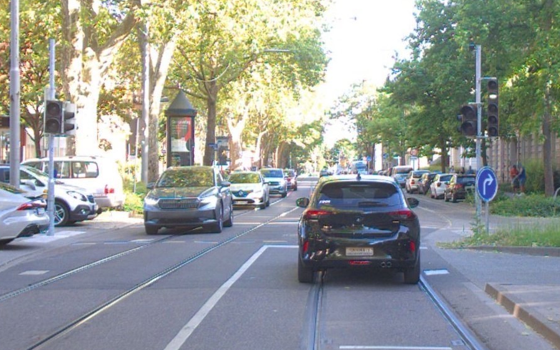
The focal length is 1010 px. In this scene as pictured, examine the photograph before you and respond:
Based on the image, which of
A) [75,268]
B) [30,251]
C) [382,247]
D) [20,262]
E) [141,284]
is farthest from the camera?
[30,251]

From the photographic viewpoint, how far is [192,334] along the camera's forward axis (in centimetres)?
946

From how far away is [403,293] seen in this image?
41.4 feet

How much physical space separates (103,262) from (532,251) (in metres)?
7.44

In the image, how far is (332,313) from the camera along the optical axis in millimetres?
11067

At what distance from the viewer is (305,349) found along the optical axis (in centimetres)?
867

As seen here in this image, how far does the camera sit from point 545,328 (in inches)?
362

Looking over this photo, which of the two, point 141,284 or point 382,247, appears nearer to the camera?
point 382,247

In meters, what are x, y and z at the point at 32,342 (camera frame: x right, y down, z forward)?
(-2.25, 1.46, 9.34)

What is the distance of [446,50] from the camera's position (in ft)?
154

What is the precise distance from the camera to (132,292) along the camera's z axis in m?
13.2

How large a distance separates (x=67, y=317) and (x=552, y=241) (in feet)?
33.8

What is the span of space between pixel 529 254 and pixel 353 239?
5585 mm

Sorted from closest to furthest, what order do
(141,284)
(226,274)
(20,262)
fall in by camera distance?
(141,284), (226,274), (20,262)

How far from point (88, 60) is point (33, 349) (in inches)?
1060

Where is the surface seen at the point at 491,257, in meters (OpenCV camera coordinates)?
(3.68, 1.37, 17.33)

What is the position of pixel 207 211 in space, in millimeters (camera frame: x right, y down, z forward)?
(-1737, 832, 24647)

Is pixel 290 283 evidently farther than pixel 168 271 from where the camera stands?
No

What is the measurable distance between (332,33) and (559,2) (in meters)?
41.1

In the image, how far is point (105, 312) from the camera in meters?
11.1

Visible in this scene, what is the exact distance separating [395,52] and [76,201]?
123ft

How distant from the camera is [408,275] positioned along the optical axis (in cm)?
1342

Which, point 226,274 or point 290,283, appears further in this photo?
point 226,274
